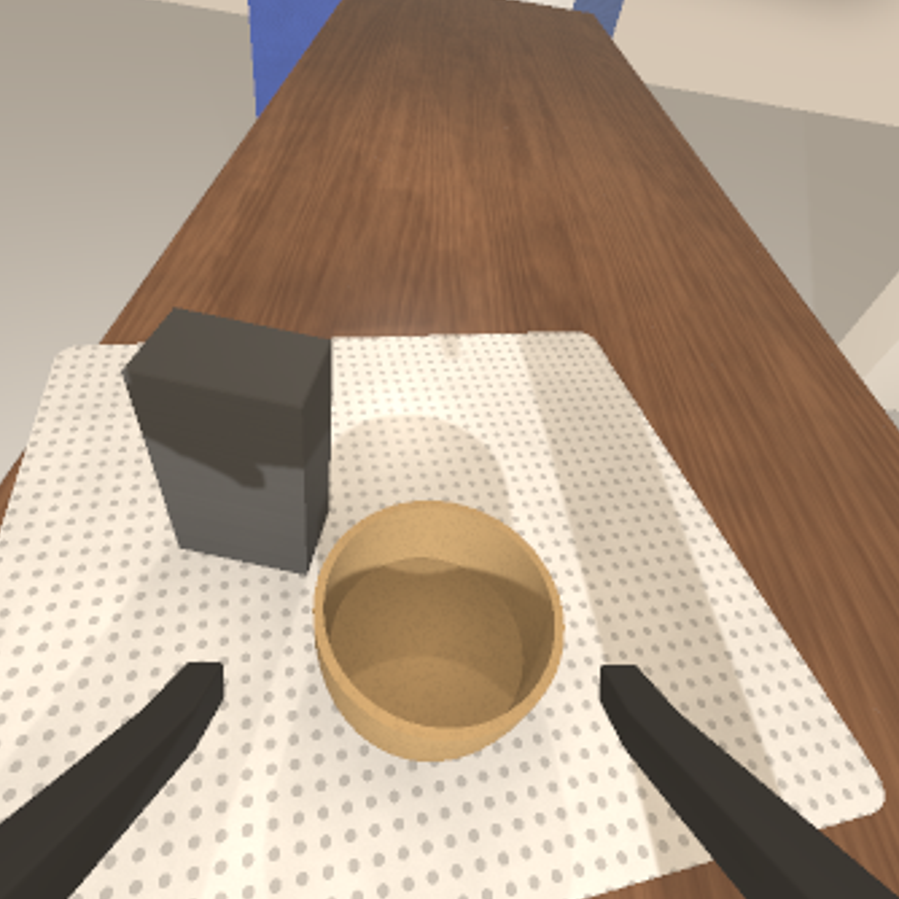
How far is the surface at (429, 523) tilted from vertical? ~2°.
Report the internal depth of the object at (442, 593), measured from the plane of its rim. ~0.04 m.
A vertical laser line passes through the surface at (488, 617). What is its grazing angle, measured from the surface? ~90°.
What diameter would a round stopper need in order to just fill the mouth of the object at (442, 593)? ~0.09 m.
